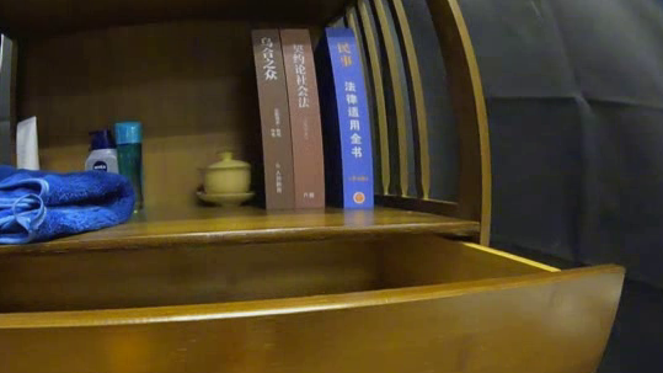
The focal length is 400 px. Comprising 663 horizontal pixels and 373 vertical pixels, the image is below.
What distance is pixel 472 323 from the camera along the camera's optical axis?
16.0 centimetres

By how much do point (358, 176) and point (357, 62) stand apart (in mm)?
169

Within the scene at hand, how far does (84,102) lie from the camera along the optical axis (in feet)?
1.793

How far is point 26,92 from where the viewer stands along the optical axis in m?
0.510

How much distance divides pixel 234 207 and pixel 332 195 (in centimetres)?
13.0

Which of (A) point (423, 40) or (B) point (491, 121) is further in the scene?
(A) point (423, 40)

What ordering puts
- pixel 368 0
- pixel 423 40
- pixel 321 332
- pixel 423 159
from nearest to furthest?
pixel 321 332, pixel 423 159, pixel 368 0, pixel 423 40

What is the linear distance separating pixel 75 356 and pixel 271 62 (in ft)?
1.494

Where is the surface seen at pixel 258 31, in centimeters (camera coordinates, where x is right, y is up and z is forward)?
(-7.4, 23.4, 48.7)

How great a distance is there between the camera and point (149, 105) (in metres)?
0.584

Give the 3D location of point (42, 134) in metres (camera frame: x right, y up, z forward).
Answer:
(-0.438, 0.122, 0.520)

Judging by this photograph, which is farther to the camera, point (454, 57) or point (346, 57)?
point (346, 57)

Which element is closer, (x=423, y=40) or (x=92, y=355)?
(x=92, y=355)

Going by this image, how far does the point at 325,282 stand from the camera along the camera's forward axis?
0.424 m

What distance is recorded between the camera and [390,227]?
0.331 meters

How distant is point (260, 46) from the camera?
485mm

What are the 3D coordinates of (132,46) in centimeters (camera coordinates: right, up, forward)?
(-29.6, 28.5, 57.7)

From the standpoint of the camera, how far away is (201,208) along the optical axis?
51.5 centimetres

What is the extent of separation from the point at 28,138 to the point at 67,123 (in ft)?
0.319

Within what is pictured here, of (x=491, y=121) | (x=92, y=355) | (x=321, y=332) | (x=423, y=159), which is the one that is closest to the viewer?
(x=92, y=355)

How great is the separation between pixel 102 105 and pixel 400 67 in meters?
0.445

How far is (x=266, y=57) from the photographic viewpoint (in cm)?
48.6

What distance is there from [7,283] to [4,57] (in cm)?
44.6
